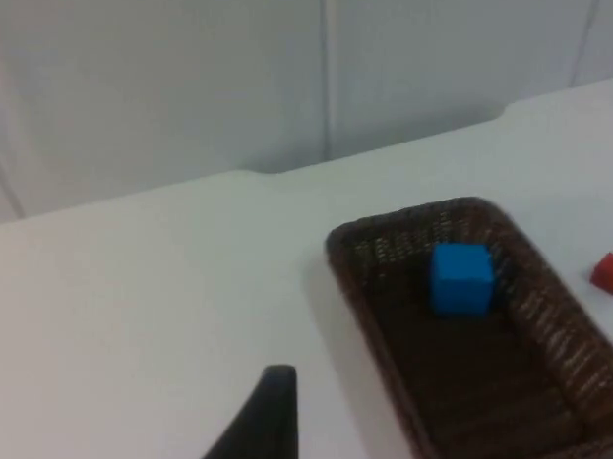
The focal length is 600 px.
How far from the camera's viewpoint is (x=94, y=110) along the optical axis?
2.202 ft

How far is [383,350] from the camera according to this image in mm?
504

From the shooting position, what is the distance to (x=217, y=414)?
0.54m

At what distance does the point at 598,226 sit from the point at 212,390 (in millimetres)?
475

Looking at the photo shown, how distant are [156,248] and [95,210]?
10.9 cm

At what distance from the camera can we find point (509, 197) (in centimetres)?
74.5

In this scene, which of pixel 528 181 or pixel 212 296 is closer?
pixel 212 296

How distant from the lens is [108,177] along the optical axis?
73.7cm

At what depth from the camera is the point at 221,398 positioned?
0.55 meters

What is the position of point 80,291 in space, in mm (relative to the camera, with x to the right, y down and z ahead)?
(-240, 66, 646)

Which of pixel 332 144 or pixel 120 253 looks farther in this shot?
pixel 332 144

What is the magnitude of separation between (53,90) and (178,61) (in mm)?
133

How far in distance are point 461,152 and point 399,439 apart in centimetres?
43.6

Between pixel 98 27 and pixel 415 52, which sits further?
pixel 415 52

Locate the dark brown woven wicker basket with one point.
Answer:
[369,289]

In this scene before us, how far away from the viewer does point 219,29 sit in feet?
2.16

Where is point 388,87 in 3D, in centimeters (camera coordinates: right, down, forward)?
(10.8, -18.7, 80.2)

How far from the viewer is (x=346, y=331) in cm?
59.8
